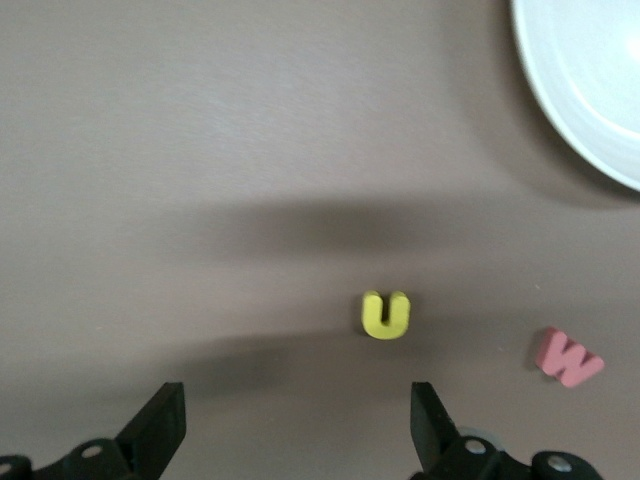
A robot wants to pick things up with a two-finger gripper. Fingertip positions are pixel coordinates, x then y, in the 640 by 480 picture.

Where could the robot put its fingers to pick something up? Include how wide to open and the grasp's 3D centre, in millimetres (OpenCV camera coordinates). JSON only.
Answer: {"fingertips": [[340, 332], [428, 289]], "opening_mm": 52, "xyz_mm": [33, 36, 208]}

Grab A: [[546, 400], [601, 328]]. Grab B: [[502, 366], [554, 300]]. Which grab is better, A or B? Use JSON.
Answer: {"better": "A", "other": "slips"}

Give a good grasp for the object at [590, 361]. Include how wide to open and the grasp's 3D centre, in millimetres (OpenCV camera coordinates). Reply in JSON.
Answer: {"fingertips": [[535, 388], [588, 326]], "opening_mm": 46, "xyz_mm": [135, 64, 217]}

